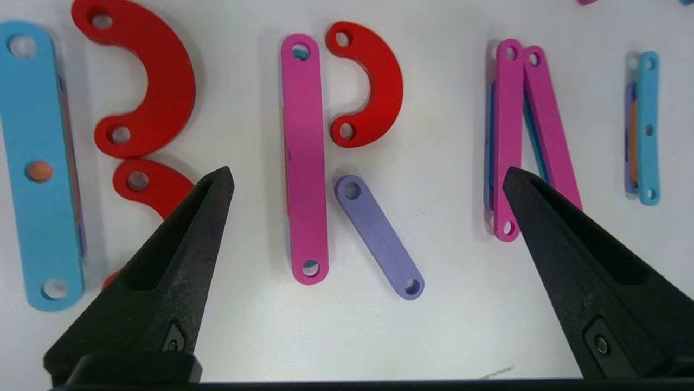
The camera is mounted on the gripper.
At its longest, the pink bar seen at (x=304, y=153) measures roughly 13 cm.
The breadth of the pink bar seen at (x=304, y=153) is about 2 cm.
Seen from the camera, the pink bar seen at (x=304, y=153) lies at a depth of 18 cm.
